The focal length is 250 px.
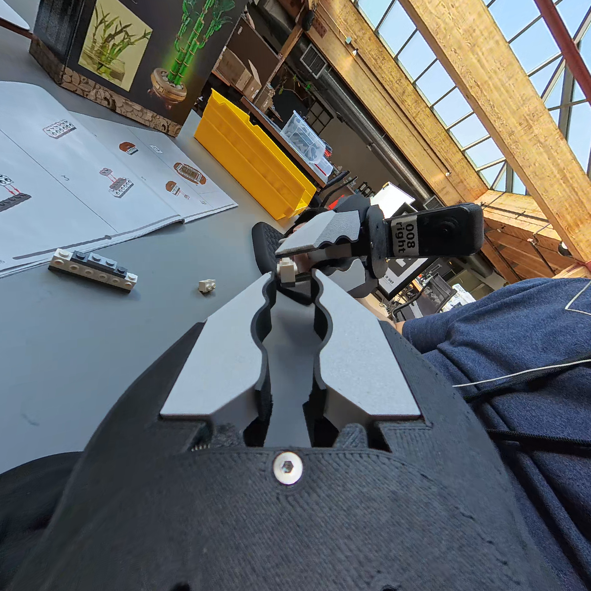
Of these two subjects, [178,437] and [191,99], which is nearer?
[178,437]

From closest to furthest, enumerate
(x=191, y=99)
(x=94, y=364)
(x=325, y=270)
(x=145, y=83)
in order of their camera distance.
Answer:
(x=94, y=364), (x=325, y=270), (x=145, y=83), (x=191, y=99)

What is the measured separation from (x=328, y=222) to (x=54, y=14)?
418 millimetres

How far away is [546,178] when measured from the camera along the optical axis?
3820 mm

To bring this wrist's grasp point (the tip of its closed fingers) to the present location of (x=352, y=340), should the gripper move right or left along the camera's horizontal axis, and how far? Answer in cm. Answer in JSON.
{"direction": "right", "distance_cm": 2.0}

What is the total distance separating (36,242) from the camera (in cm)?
16.8

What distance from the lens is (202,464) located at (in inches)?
2.00

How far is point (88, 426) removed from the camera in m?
0.127

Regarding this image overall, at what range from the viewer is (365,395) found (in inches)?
2.69

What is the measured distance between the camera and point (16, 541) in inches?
3.26

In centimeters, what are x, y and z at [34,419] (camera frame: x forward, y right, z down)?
(11.6, -12.2, 5.8)

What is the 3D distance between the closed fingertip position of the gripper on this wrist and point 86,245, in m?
0.169

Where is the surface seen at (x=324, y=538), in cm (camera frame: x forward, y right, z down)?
(4.1, 0.5, 4.1)

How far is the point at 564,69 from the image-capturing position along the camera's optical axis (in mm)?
4195

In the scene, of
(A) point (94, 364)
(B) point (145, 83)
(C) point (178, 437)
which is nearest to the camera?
(C) point (178, 437)

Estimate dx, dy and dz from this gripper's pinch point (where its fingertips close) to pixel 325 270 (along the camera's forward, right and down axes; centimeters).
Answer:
(4.0, 2.4, -0.5)

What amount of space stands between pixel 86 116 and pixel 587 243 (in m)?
6.462

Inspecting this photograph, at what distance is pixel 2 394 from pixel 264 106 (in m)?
5.663

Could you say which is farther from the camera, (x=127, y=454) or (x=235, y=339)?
(x=235, y=339)

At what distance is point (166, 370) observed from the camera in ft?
0.248

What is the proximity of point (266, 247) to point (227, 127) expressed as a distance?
33.7 cm

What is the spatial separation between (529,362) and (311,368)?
225mm

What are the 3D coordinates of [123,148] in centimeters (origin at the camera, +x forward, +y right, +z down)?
(32.2, -22.3, -19.1)

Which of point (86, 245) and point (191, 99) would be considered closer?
point (86, 245)

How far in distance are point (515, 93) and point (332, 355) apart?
17.366ft

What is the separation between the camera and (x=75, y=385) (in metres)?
0.134

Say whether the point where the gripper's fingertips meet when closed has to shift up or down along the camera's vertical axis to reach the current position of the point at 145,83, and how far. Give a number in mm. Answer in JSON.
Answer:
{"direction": "up", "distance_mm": 302}
